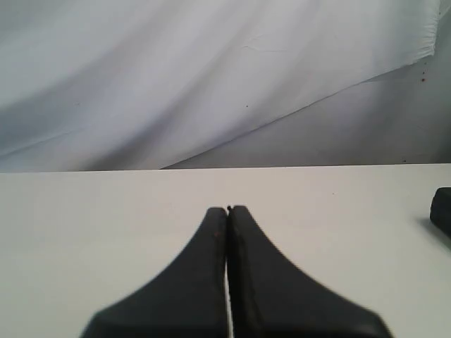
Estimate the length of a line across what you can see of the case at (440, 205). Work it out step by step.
Physical size ~ 6.2 cm
Opposite edges: (440, 188), (440, 229)
Size in pixels = 229 - 188 = 41 px
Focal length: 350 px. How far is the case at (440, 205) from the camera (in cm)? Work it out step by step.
Distance = focal length * physical size / size in pixels = 350 * 6.2 / 41 = 52.9 cm
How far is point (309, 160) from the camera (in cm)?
106.5
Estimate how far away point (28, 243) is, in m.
0.475
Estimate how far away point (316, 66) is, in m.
0.946
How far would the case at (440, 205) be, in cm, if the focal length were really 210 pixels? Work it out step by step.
Distance = focal length * physical size / size in pixels = 210 * 6.2 / 41 = 31.8 cm
